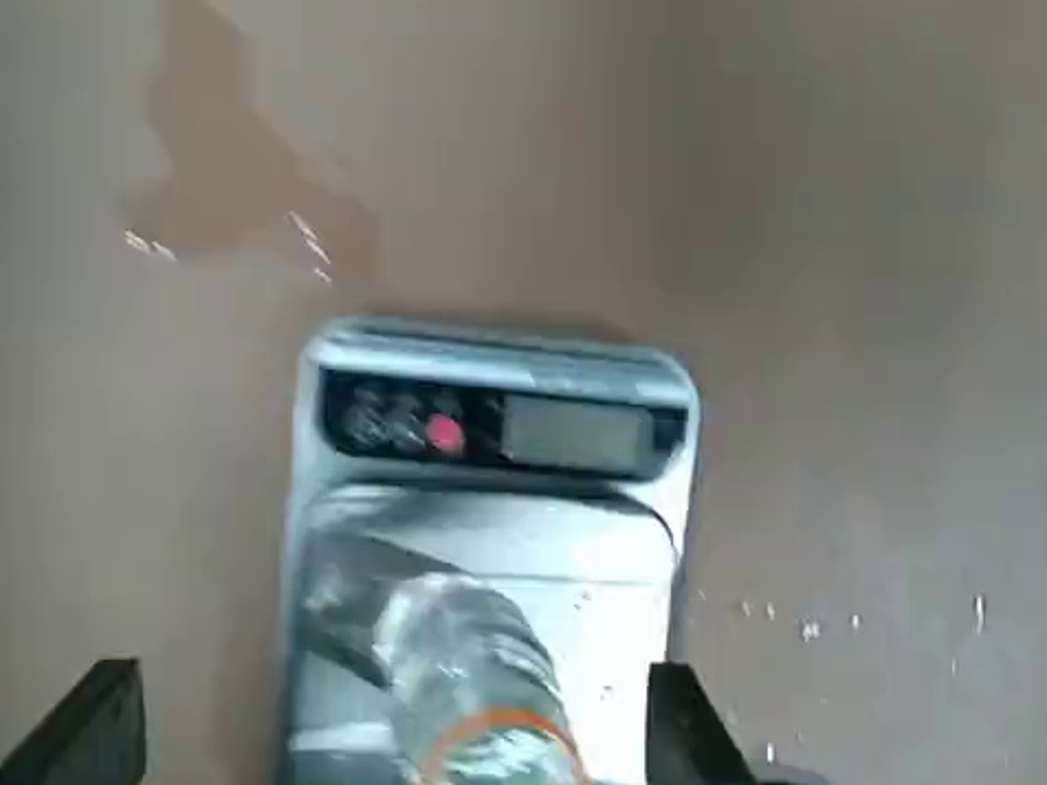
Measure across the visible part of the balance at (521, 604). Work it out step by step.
Real size ≈ 15.0 cm
Edge pixels: (284, 584), (667, 617)
Size in pixels = sqrt((667 - 284)^2 + (617 - 584)^2) = 384 px
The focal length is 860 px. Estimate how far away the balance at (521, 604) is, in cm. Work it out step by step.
Distance from the camera = focal length * real size / size in pixels = 860 * 15.0 / 384 = 33.6 cm
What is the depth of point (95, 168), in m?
0.32
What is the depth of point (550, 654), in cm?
32.8
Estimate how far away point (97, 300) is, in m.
0.32
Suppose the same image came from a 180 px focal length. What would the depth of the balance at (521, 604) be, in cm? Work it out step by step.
Distance from the camera = focal length * real size / size in pixels = 180 * 15.0 / 384 = 7.0 cm
